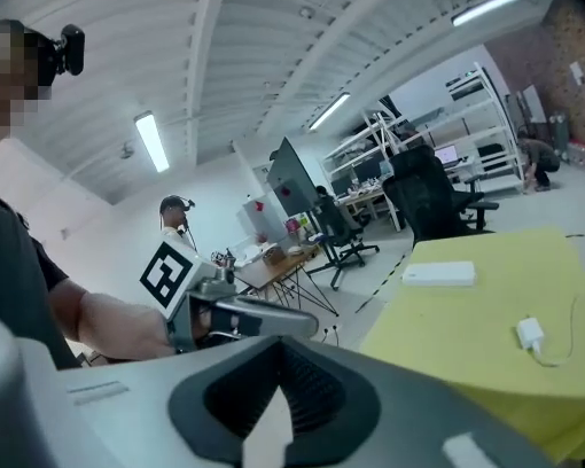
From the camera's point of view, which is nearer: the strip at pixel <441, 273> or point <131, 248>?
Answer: The strip at pixel <441, 273>
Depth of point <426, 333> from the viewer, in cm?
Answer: 31.2 centimeters
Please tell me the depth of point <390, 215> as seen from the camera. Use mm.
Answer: 3017 millimeters
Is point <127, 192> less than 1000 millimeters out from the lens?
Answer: No
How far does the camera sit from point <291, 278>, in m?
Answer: 2.954 meters
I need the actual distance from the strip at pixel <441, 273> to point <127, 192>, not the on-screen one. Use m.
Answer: 3.978 meters
